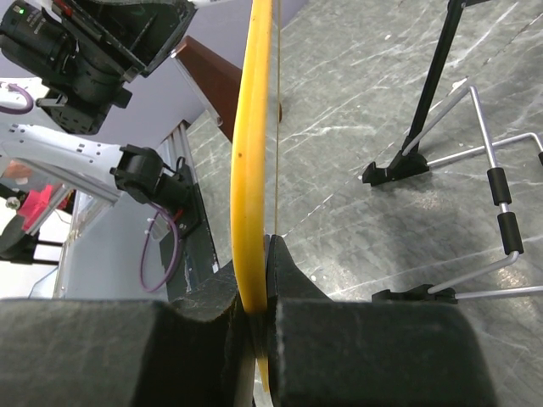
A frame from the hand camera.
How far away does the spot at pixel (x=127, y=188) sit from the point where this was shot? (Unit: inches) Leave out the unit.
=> 23.0
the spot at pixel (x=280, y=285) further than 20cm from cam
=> nope
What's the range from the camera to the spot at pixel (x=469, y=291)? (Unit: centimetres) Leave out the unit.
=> 29.7
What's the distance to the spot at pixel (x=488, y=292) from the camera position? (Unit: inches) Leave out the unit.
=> 11.3
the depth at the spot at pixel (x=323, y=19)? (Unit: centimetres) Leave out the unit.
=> 67.9
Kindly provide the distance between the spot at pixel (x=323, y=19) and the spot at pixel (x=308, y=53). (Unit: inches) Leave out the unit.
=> 3.6
